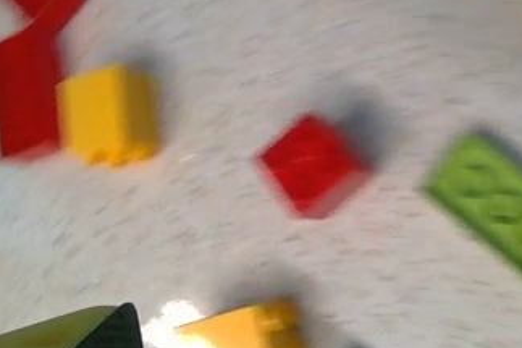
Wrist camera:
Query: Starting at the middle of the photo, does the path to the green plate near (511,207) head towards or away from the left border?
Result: away from
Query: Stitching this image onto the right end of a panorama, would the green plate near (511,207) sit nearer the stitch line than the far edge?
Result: no
